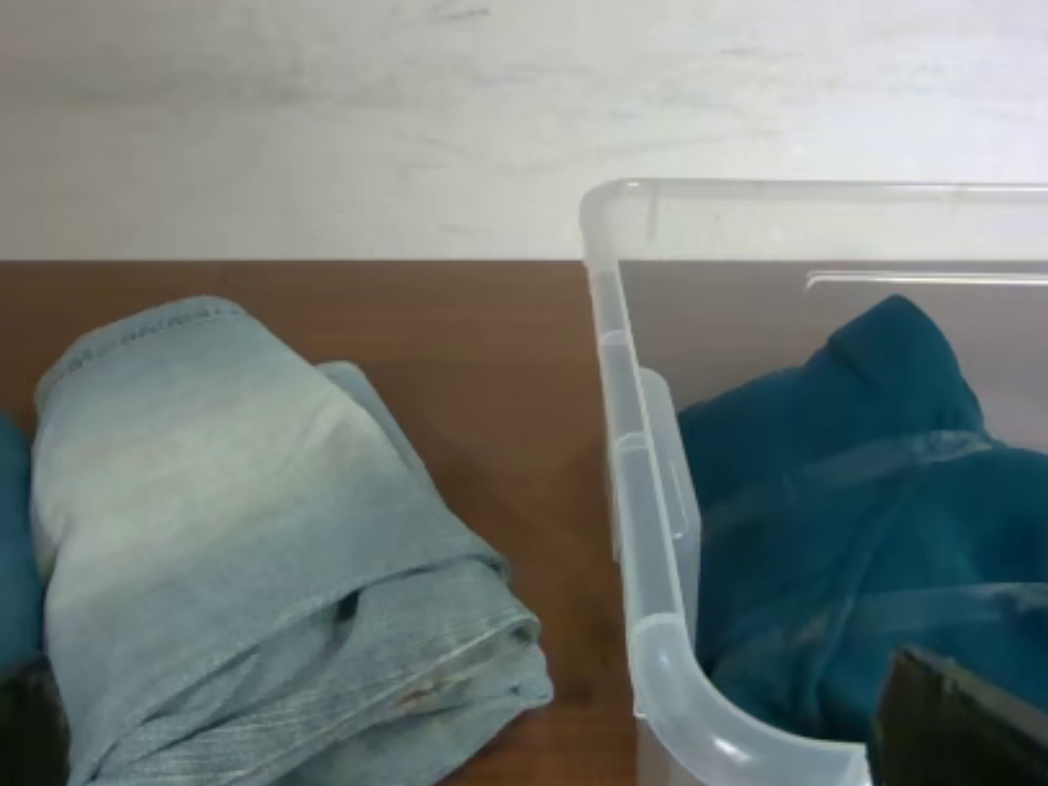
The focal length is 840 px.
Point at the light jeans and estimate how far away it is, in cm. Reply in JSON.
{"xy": [294, 630], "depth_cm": 26.0}
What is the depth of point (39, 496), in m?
0.329
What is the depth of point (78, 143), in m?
0.589
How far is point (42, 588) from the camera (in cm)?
29.4
